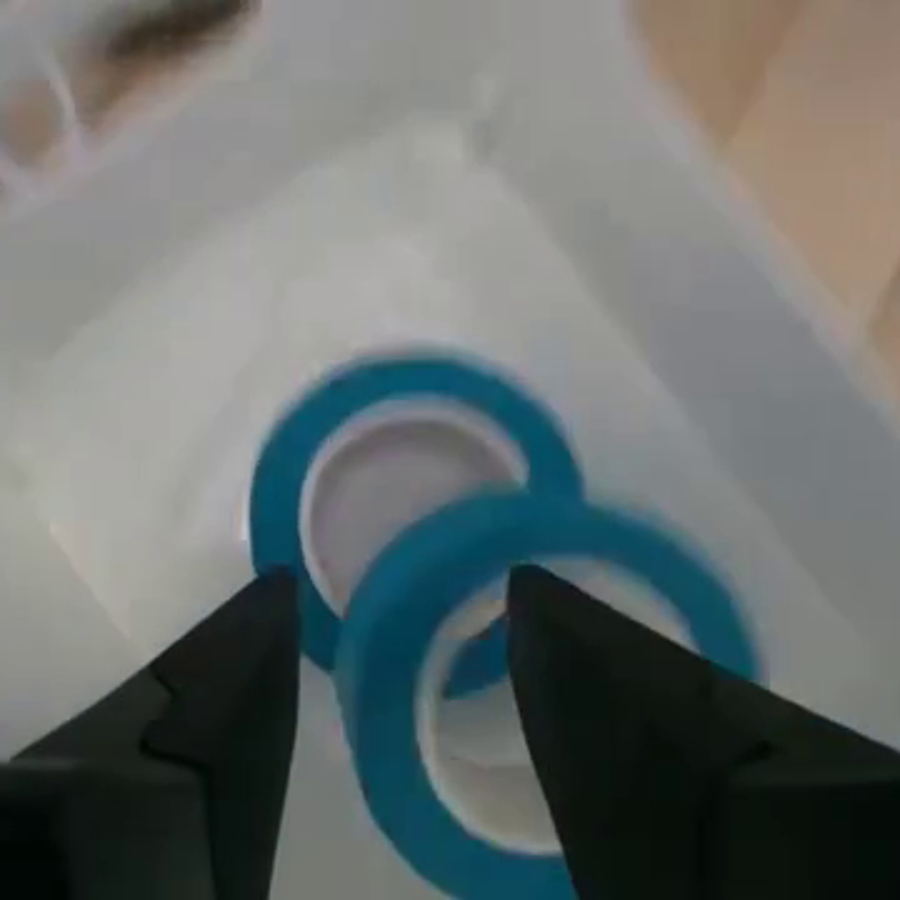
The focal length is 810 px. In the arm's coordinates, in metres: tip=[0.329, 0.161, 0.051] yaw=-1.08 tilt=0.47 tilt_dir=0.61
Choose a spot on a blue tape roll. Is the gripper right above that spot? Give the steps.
Blue tape roll: at (406, 376)
Where the gripper would land: (407, 594)
Gap right in the picture ≈ 0.001 m
Gap up in the picture ≈ 0.037 m
Picture right, in the arm's axes = (cos(yaw), sin(yaw)) = (cos(-1.08), sin(-1.08)) = (0.471, -0.882)
Picture up, in the arm's axes = (-sin(yaw), cos(yaw)) = (0.882, 0.471)
Move = gap right × picture right + gap up × picture up = 0.001 × (0.471, -0.882) + 0.037 × (0.882, 0.471) = (0.033, 0.017) m
New position = tip + move = (0.329, 0.161) + (0.033, 0.017) = (0.362, 0.178) m
Length of the move = √(0.033² + 0.017²) = 0.037 m
Lined up (within 0.02 m)? 0.037 ≥ 0.02, so no
